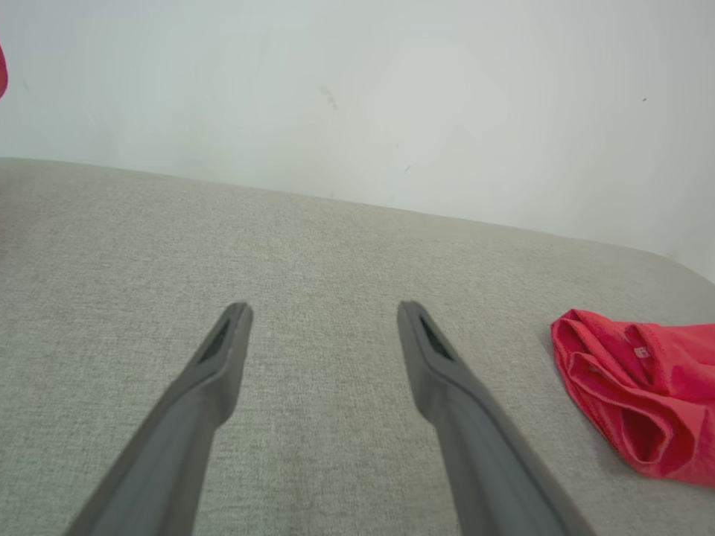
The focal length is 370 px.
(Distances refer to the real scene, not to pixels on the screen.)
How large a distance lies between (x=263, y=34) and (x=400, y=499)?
21.52 inches

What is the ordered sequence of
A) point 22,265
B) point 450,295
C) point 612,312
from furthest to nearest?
point 612,312 → point 450,295 → point 22,265

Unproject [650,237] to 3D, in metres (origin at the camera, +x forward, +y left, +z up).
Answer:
(0.872, -0.648, 0.070)

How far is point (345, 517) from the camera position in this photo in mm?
153

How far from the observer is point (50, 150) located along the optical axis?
1.620ft

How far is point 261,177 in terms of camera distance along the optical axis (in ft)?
1.952

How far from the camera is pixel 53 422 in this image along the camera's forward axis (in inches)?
5.57

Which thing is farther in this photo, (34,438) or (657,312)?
(657,312)

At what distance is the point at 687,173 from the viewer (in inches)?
31.03

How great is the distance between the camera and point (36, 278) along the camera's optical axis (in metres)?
0.198

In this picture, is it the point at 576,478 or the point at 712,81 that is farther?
the point at 712,81

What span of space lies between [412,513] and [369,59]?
21.72 inches

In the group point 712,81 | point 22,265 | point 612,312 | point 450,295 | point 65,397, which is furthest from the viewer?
point 712,81

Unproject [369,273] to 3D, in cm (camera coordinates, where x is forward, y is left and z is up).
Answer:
(29.3, -0.9, -0.4)

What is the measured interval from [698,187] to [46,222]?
110.9 cm

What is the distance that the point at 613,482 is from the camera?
0.210 m

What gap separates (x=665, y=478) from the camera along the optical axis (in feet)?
0.726

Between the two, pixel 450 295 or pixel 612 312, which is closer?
pixel 450 295

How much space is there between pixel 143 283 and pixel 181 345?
60mm

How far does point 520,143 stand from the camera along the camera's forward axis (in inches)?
26.31

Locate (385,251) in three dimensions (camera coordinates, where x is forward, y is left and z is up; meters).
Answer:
(0.329, -0.023, 0.015)

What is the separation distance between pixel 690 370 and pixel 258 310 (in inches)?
9.88

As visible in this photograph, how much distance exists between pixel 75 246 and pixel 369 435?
0.743 ft
